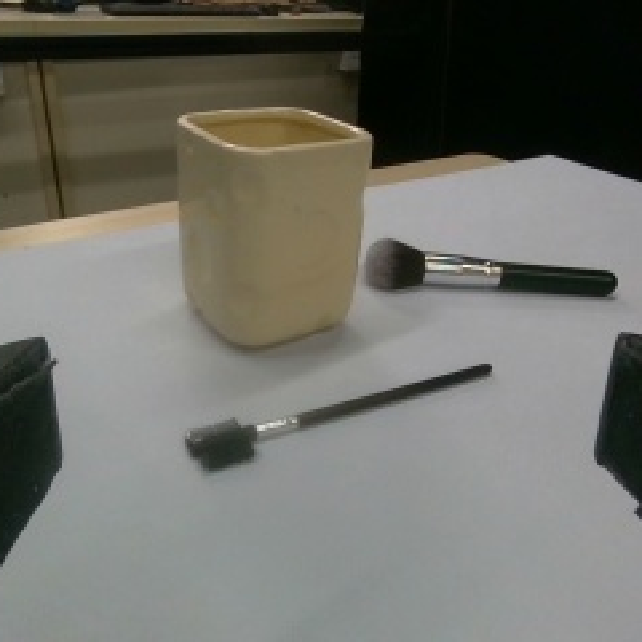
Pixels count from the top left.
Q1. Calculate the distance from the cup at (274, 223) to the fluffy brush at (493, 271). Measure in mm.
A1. 180 mm.

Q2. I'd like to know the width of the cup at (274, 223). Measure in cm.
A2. 10 cm.

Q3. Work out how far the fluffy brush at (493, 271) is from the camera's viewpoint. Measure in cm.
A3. 38 cm.

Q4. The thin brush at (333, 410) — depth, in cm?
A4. 27 cm.

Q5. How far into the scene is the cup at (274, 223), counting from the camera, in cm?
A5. 27 cm.

